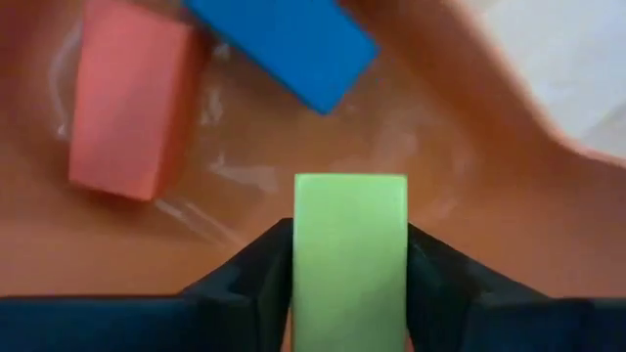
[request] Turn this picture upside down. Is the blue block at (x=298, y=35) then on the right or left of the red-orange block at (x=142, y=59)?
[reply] left
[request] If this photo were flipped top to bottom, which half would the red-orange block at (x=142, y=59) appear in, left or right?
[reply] left
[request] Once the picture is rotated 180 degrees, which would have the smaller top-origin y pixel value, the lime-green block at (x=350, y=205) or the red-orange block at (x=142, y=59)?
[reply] the lime-green block
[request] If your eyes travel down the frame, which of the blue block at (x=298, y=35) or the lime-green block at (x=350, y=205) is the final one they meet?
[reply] the lime-green block
